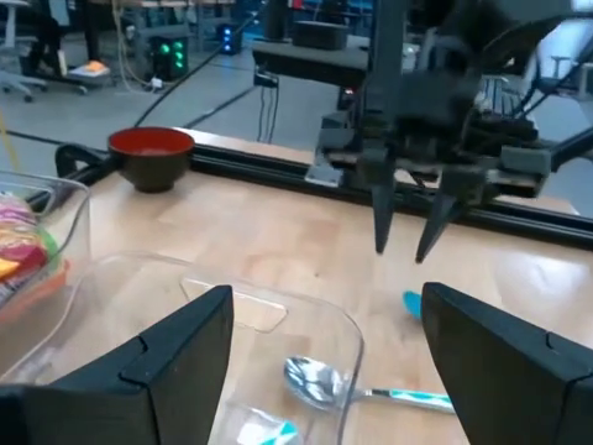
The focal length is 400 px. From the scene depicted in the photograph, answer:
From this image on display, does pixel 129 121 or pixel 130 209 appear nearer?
pixel 130 209

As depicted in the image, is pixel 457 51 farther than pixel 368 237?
No

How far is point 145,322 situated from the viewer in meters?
0.346

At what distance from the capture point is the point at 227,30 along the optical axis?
532.2 centimetres

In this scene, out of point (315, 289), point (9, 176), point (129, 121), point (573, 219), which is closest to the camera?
point (9, 176)

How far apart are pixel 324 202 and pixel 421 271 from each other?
18.1 centimetres

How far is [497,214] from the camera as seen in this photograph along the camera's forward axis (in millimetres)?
576

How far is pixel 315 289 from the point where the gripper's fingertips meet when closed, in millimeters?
307

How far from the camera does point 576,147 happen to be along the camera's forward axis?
19.70 inches

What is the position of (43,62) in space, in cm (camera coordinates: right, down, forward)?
(-232.5, -147.0, 359.4)

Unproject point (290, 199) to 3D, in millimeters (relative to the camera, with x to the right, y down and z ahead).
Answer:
(-9, -33, 579)

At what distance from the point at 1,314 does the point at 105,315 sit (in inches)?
4.77

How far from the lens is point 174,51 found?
4404 millimetres

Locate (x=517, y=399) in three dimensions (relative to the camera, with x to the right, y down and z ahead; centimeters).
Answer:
(3.8, 3.1, 6.9)

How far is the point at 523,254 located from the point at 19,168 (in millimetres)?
2675

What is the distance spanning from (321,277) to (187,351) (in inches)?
14.39

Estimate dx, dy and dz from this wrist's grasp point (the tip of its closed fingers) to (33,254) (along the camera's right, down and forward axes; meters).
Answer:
(-0.167, -0.001, 0.127)

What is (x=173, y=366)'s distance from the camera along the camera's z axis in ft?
0.215

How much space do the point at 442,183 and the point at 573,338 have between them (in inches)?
9.13

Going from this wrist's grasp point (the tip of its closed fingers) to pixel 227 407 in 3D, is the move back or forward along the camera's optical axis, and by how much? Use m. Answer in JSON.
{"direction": "forward", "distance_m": 0.177}

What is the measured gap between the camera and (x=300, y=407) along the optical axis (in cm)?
29.4

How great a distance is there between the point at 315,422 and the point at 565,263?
16.24 inches

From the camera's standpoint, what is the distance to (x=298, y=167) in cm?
63.7

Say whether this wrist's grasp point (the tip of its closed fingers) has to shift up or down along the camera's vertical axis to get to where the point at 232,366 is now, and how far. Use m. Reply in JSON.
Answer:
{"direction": "down", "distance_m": 0.095}

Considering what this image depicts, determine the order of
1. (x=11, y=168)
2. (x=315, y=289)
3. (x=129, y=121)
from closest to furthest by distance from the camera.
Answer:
(x=315, y=289) → (x=11, y=168) → (x=129, y=121)

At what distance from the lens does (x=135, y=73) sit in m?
4.141

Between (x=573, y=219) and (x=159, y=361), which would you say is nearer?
(x=159, y=361)
